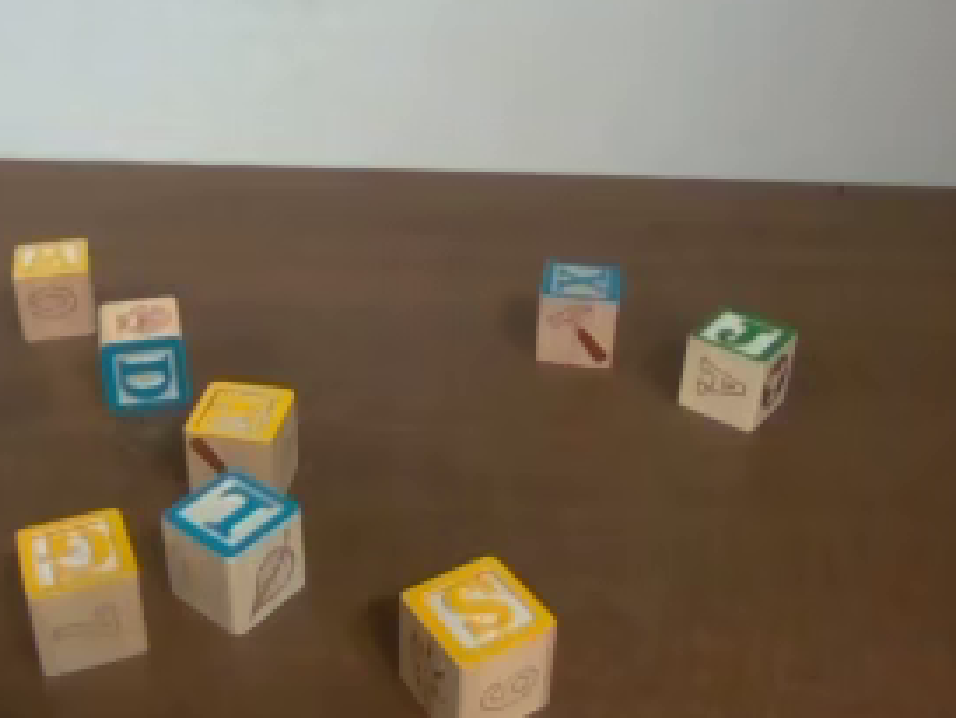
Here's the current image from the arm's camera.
Q1. width of the yellow block at (481, 611)? Tell me briefly.
A1. I'd say 1.1 inches.

Q2. what depth is the yellow block at (481, 611) at
Tell me briefly.
A2. Roughly 11.9 inches.

